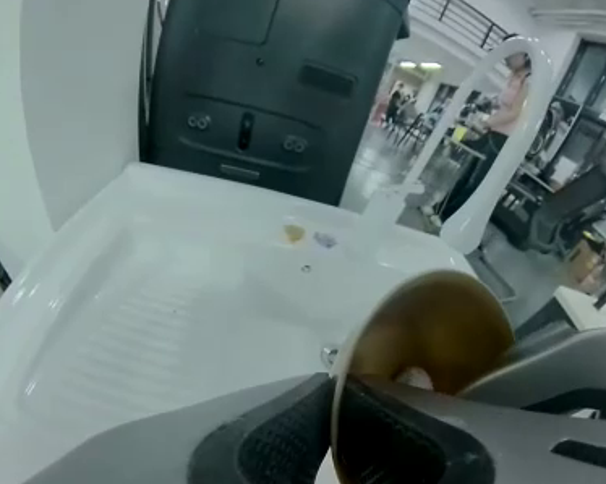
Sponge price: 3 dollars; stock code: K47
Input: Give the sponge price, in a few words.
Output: 3 dollars
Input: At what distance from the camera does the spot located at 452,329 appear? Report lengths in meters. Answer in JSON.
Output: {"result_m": 0.120}
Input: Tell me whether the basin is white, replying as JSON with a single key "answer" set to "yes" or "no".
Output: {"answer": "yes"}
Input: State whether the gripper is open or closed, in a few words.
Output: Closed on a cup-like object
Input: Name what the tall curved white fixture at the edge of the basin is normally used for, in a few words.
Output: Dispensing water
